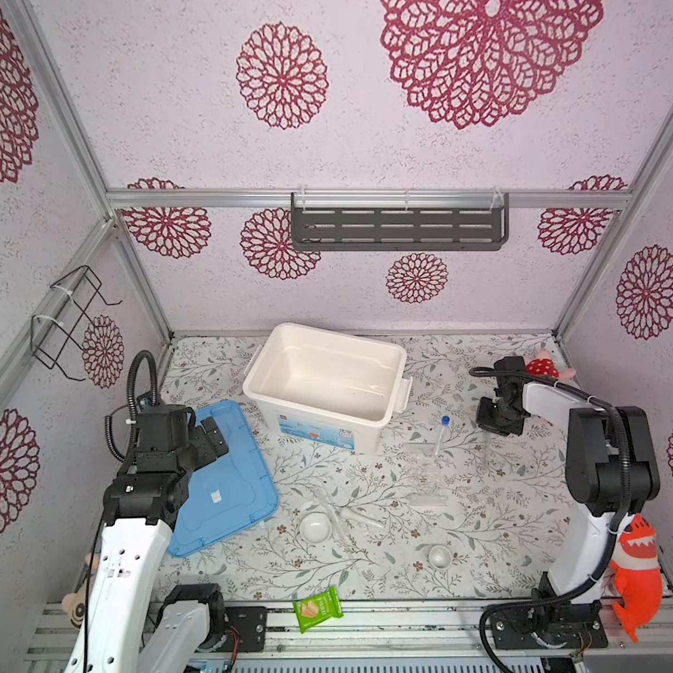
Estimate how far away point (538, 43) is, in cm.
74.7
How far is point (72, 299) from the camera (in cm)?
80.1
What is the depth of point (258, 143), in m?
0.87
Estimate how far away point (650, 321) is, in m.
0.94
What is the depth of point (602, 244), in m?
1.05
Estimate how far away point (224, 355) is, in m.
1.19
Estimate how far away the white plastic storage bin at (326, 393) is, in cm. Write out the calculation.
Edges: (316, 451), (335, 335)
Actual size ≈ 28.0 cm
Size in the image = √((335 - 316)² + (451 - 335)²) = 118 px
Focal length ≈ 420 px
Depth = focal length × actual size / size in the image = 420 × 28.0 / 118 = 99.7 cm
